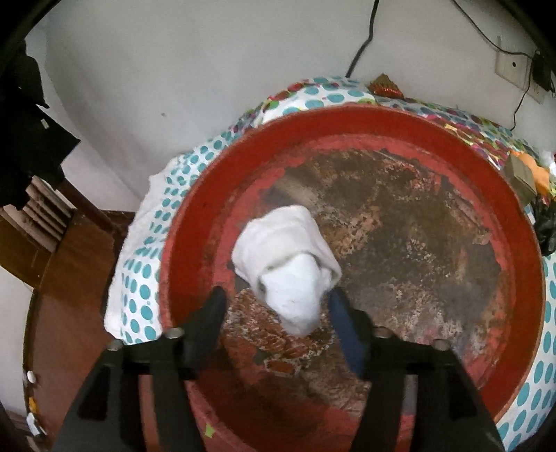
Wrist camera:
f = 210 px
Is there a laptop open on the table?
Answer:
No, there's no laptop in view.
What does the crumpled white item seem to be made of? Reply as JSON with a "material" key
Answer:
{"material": "fabric"}
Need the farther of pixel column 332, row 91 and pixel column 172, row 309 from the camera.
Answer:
My answer is pixel column 332, row 91.
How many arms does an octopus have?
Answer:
An octopus has eight arms.
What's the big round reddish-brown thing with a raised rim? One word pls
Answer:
Tray
